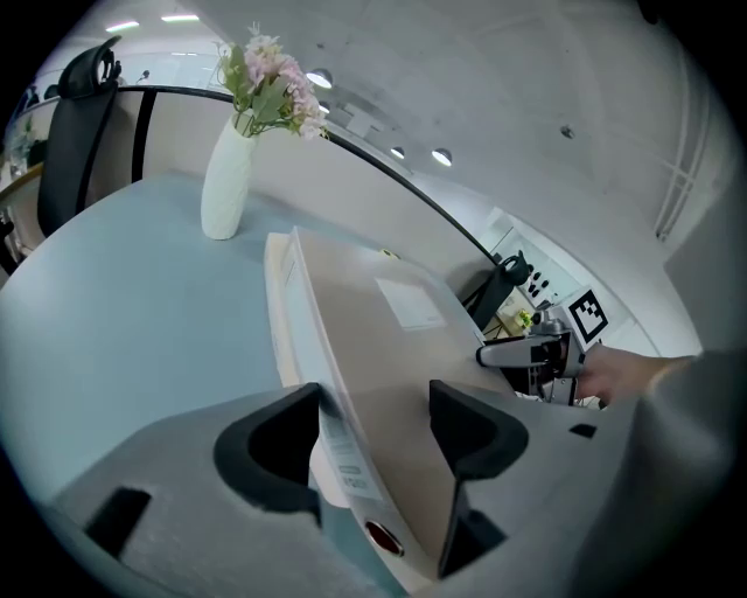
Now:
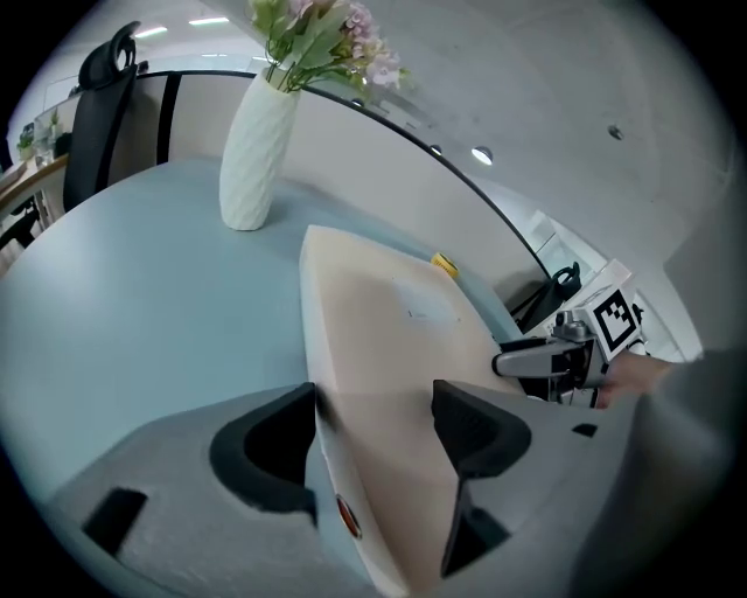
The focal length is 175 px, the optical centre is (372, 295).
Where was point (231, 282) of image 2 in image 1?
[215, 276]
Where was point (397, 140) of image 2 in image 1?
[345, 155]
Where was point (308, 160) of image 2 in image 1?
[269, 174]
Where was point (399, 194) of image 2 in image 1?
[350, 201]
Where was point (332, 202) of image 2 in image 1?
[290, 211]
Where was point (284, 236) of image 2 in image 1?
[251, 242]
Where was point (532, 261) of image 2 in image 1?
[480, 253]
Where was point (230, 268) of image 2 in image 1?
[213, 266]
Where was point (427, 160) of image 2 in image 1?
[373, 171]
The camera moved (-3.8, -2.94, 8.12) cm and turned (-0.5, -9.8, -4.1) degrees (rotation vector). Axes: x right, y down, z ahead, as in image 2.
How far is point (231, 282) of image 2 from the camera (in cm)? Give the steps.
Same point in image 1: (215, 276)
Lens distortion: too large to triangulate
Depth by eye ≈ 14.9 cm
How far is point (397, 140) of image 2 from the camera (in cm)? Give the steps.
Same point in image 1: (345, 155)
Lens distortion: too large to triangulate
Depth by eye ≈ 36.4 cm
